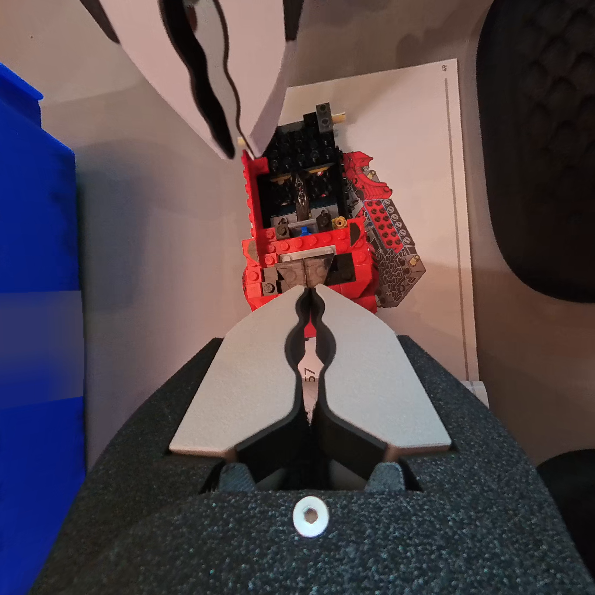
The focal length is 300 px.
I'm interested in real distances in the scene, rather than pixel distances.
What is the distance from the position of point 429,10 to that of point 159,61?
0.17 m

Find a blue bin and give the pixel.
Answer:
(15,301)

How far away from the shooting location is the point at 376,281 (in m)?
0.15

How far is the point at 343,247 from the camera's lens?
0.522ft

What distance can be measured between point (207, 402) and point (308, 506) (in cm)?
3.6

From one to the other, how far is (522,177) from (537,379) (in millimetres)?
105

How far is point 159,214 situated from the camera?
210 mm

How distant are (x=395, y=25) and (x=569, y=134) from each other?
0.12 meters

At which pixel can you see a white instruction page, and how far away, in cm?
(409, 148), 17.6 cm

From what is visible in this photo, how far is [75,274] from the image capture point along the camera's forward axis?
0.684 feet

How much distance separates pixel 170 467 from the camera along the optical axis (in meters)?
0.06

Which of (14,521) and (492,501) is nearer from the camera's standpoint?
(492,501)

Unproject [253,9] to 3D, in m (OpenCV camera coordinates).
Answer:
(-0.014, -0.096, 0.104)

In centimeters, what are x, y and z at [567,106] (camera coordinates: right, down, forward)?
(13.2, -9.3, 14.3)

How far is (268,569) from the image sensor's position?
4.2cm

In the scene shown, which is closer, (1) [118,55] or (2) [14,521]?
(2) [14,521]

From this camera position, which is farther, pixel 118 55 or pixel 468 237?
pixel 118 55

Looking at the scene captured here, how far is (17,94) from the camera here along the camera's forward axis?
0.597 ft

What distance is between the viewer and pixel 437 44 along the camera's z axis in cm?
17.9
